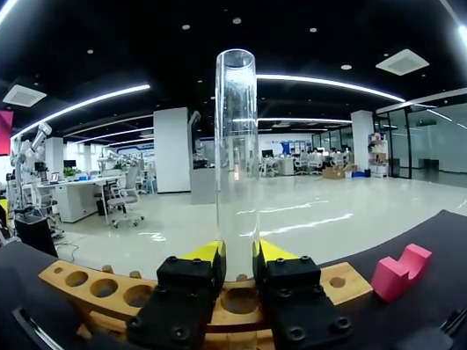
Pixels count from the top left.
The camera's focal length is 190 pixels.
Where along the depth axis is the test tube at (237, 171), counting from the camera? 94 millimetres
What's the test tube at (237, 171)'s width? 21 millimetres
